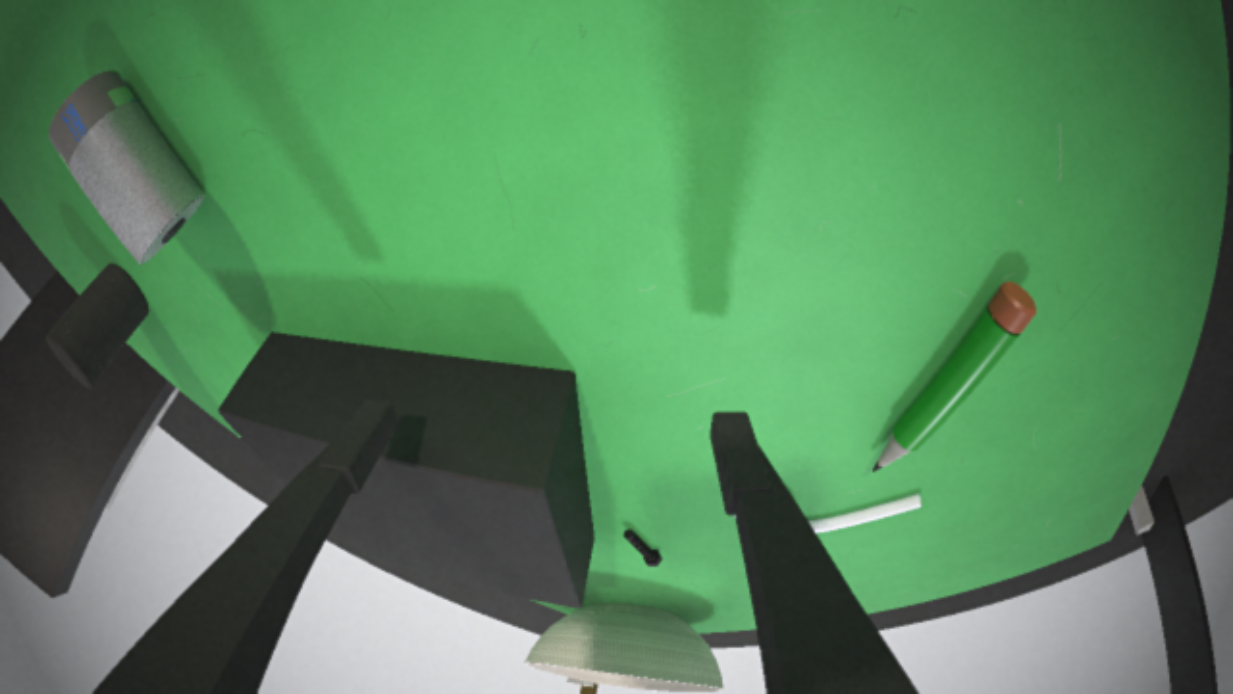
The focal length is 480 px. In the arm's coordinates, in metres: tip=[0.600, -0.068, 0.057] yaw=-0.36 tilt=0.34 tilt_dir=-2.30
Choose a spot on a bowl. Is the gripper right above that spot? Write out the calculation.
Bowl: at (629, 650)
Where the gripper would land: (570, 338)
Error right in the image: about 0.029 m
Error up in the image: about -0.274 m
Image right, in the arm's axes = (cos(yaw), sin(yaw)) = (cos(-0.36), sin(-0.36)) = (0.936, -0.352)
Image up, in the arm's axes = (-sin(yaw), cos(yaw)) = (0.352, 0.936)
Move = error right * image right + error up * image up = 0.029 * (0.936, -0.352) + (-0.274) * (0.352, 0.936) = (-0.069, -0.267) m
New position = tip + move = (0.600, -0.068) + (-0.069, -0.267) = (0.531, -0.335) m
Distance to move = sqrt((-0.069)^2 + (-0.267)^2) = 0.276 m
Lined up (within 0.02 m)? 0.276 >= 0.02, so no
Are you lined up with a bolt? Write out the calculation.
Bolt: at (644, 548)
Where the gripper would land: (570, 338)
Error right in the image: about 0.030 m
Error up in the image: about -0.151 m
Image right, in the arm's axes = (cos(yaw), sin(yaw)) = (cos(-0.36), sin(-0.36)) = (0.936, -0.352)
Image up, in the arm's axes = (-sin(yaw), cos(yaw)) = (0.352, 0.936)
Move = error right * image right + error up * image up = 0.030 * (0.936, -0.352) + (-0.151) * (0.352, 0.936) = (-0.025, -0.152) m
New position = tip + move = (0.600, -0.068) + (-0.025, -0.152) = (0.575, -0.220) m
Distance to move = sqrt((-0.025)^2 + (-0.152)^2) = 0.154 m
Lined up (within 0.02 m)? 0.154 >= 0.02, so no
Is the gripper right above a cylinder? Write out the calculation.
Cylinder: at (99, 324)
Where the gripper would land: (570, 338)
Error right in the image: about -0.241 m
Error up in the image: about 0.009 m
Image right, in the arm's axes = (cos(yaw), sin(yaw)) = (cos(-0.36), sin(-0.36)) = (0.936, -0.352)
Image up, in the arm's axes = (-sin(yaw), cos(yaw)) = (0.352, 0.936)
Move = error right * image right + error up * image up = -0.241 * (0.936, -0.352) + 0.009 * (0.352, 0.936) = (-0.222, 0.093) m
New position = tip + move = (0.600, -0.068) + (-0.222, 0.093) = (0.378, 0.025) m
Distance to move = sqrt((-0.222)^2 + 0.093^2) = 0.241 m
Lined up (within 0.02 m)? 0.241 >= 0.02, so no
